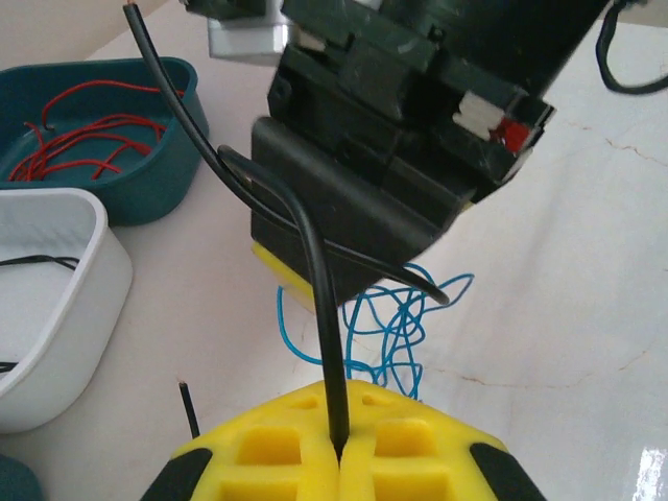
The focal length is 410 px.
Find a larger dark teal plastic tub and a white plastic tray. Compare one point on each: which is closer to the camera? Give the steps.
Larger dark teal plastic tub: at (153, 182), depth: about 31.6 cm
White plastic tray: at (58, 312), depth: about 22.8 cm
Comparison: 22.8 < 31.6
Answer: white plastic tray
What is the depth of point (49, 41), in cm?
50.9
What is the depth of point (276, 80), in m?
0.112
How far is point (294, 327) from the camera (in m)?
0.279
